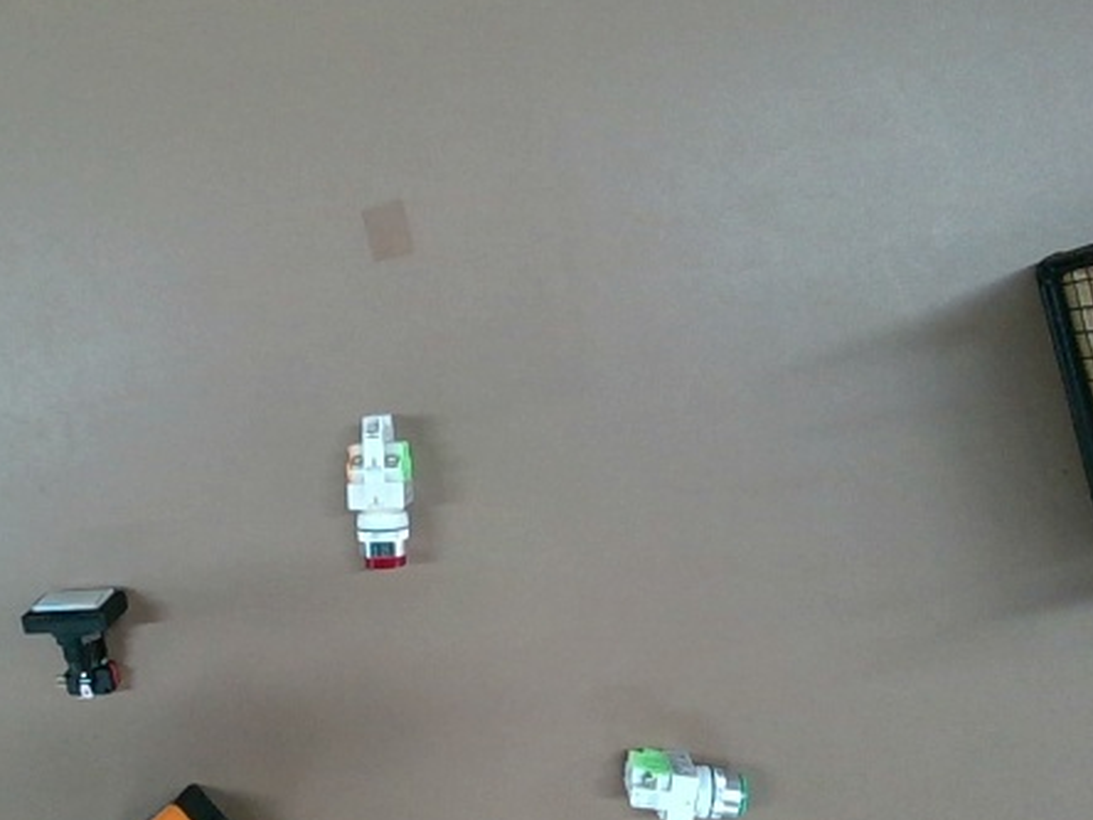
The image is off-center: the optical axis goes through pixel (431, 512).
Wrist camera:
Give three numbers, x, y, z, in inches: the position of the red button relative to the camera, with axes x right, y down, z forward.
(-1.1, -0.4, 19.8)
